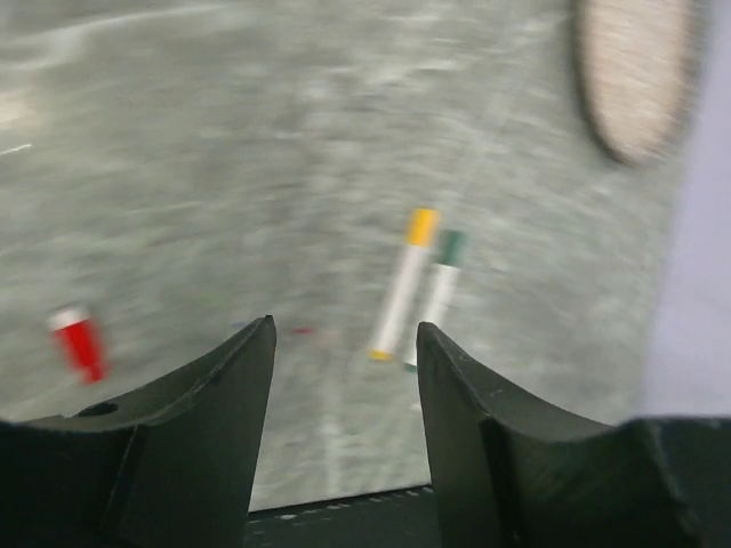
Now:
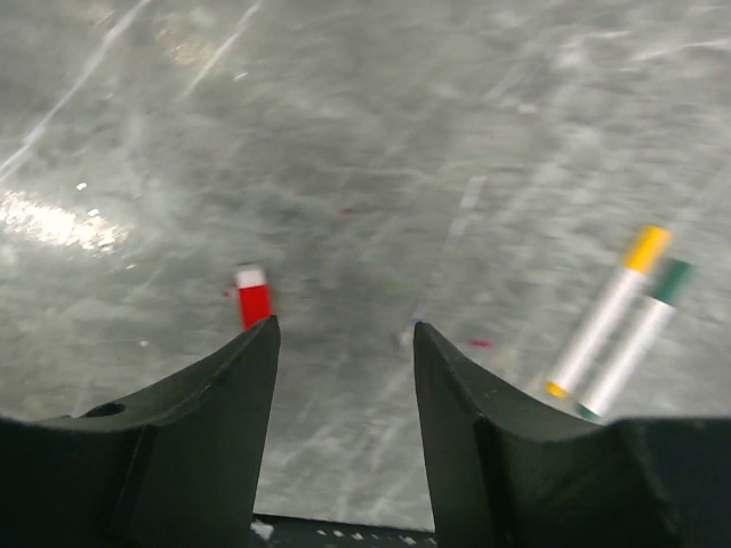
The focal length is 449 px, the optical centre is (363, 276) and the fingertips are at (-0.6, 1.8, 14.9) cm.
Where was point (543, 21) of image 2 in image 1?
[278, 67]
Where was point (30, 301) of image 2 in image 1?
out of view
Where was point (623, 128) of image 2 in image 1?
[376, 138]
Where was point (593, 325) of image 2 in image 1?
[395, 296]
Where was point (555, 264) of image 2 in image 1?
[350, 253]
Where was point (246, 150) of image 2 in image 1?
[38, 210]
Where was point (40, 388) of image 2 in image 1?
out of view
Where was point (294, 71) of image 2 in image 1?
[69, 137]
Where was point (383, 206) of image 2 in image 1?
[182, 234]
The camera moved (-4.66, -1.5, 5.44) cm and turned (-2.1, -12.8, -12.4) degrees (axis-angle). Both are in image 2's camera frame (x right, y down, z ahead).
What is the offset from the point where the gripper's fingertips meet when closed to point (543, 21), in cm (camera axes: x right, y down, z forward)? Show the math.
Match in image 1: (278, 67)
Lens distortion: small
Without the rotation = (278, 67) rotated by (2.1, 12.8, 12.4) degrees = (427, 45)
Parallax in x = 427 − 543 = -116 px
Pixels from centre = 427 − 363 = 64 px
Depth = (focal length × move right − pixels from centre × move ahead) / parallax = (449 × (-4.66) − 64 × 5.44) / (-116) = (-2092.34 − 348.16) / (-116) = -2440.5 / (-116) = 21.0 cm
Right of the camera ≈ 8.5 cm
Down from the camera ≈ -12.2 cm
From the fingertips = (right, down, depth) − fingertips = (8.5, -12.2, 21.0) − (-0.6, 1.8, 14.9) = (9.1, -14.0, 6.1) cm
Is that point where the fingertips would close? no
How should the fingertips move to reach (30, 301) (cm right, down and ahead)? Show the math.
Match in image 1: out of view, so can't triangulate
Depth by eye ≈ 17.8 cm
Right of the camera ≈ -13.4 cm
Down from the camera ≈ 1.0 cm
From the fingertips = (right, down, depth) − fingertips = (-13.4, 1.0, 17.8) − (-0.6, 1.8, 14.9) = (-12.8, -0.8, 2.9) cm
Is that point where the fingertips would close? no
